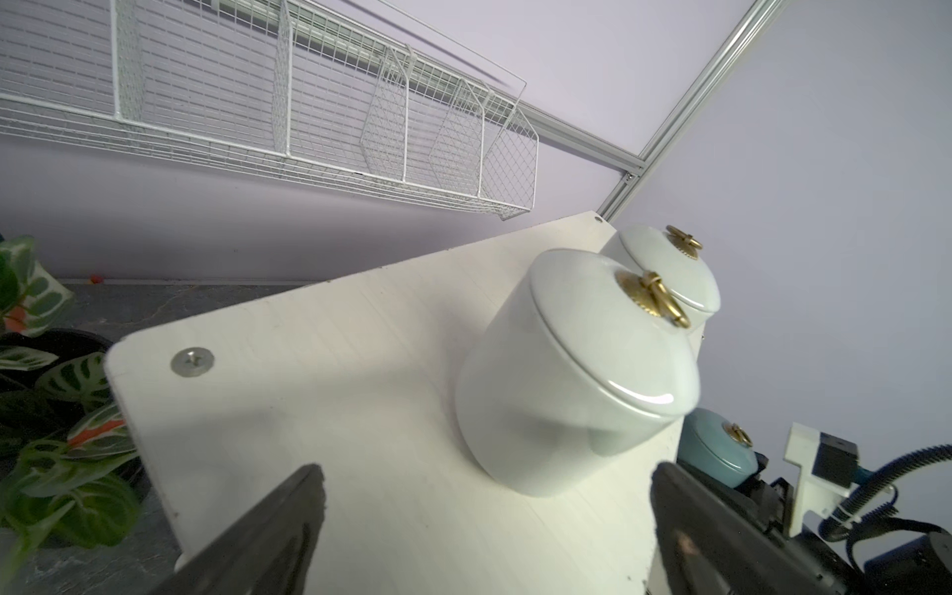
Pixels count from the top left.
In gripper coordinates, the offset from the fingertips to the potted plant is 19.8 cm to the left, 6.9 cm down and 4.6 cm forward.
